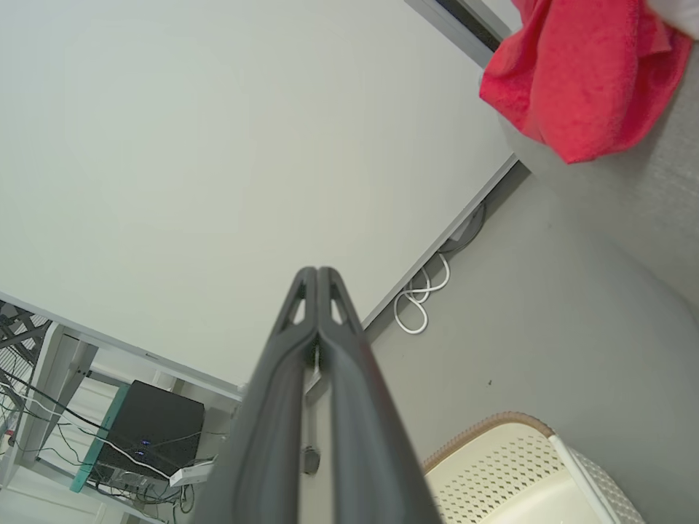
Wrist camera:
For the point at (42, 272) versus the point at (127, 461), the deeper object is the point at (127, 461).
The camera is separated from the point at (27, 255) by 721 mm.
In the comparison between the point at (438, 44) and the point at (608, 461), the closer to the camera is the point at (608, 461).
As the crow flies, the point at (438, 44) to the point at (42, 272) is 955 mm.
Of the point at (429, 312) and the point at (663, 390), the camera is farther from the point at (429, 312).
